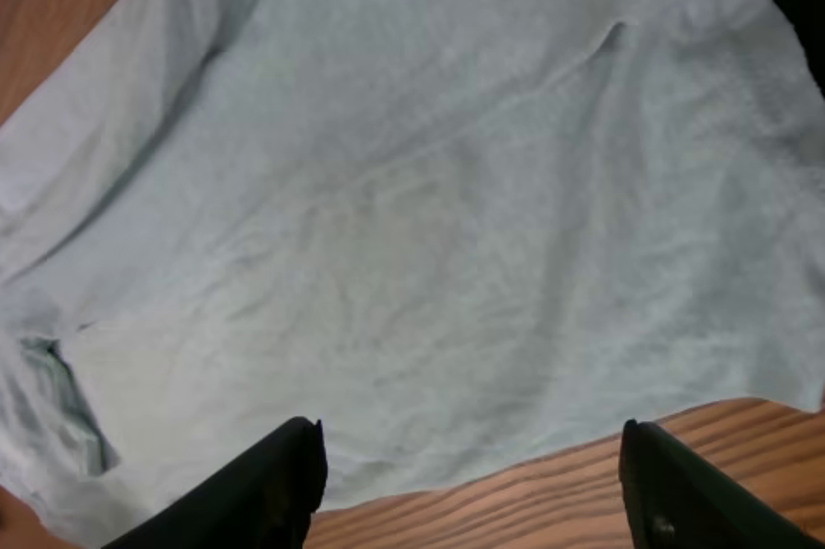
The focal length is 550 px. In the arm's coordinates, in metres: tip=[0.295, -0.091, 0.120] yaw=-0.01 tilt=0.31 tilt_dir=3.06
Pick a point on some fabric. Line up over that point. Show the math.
Fabric: pixel (430, 195)
Where the gripper would land: (577, 207)
Error right in the image ≈ -0.061 m
Error up in the image ≈ -0.002 m
Image right, in the arm's axes = (cos(yaw), sin(yaw)) = (cos(-0.01), sin(-0.01)) = (1.000, -0.010)
Image up, in the arm's axes = (-sin(yaw), cos(yaw)) = (0.010, 1.000)
Move = error right × image right + error up × image up = -0.061 × (1.000, -0.010) + (-0.002) × (0.010, 1.000) = (-0.061, -0.001) m
New position = tip + move = (0.295, -0.091) + (-0.061, -0.001) = (0.234, -0.092) m
Length of the move = √((-0.061)² + (-0.001)²) = 0.061 m
Lined up before moving (within 0.02 m)? 0.061 ≥ 0.02, so no
